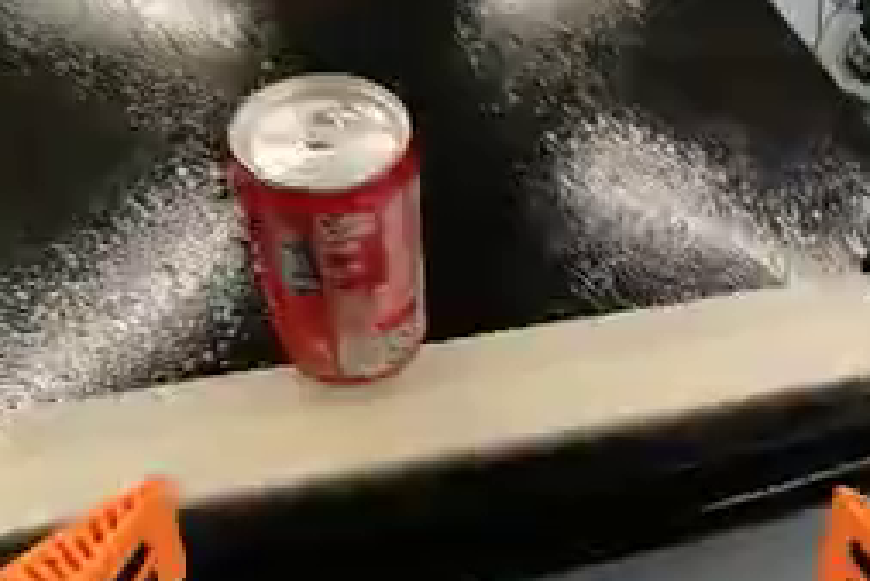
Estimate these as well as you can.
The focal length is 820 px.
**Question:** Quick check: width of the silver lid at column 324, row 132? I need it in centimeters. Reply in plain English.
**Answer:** Approximately 5.5 centimetres.

